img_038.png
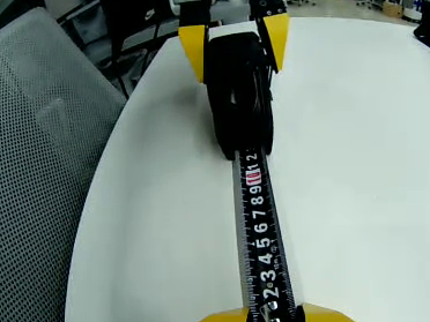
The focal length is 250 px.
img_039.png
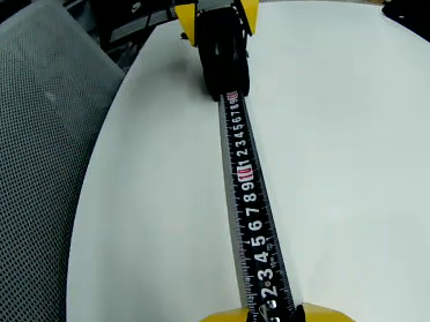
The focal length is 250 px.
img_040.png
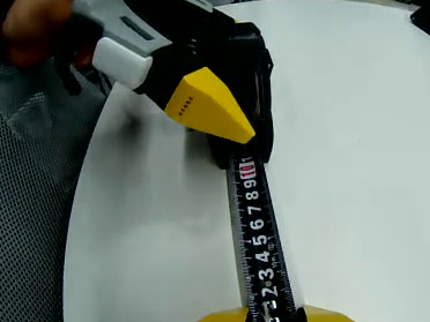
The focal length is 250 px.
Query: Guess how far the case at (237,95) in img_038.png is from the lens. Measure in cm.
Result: 16.1
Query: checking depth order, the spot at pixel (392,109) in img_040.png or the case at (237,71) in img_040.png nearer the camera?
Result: case at (237,71) in img_040.png
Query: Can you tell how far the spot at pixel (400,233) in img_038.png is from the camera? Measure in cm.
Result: 11.9
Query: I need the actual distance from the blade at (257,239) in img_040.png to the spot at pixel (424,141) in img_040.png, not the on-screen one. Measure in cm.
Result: 17.3
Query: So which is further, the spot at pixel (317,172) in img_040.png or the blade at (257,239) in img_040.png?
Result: spot at pixel (317,172) in img_040.png
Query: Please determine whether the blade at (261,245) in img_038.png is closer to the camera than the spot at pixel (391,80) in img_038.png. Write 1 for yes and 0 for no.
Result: 1
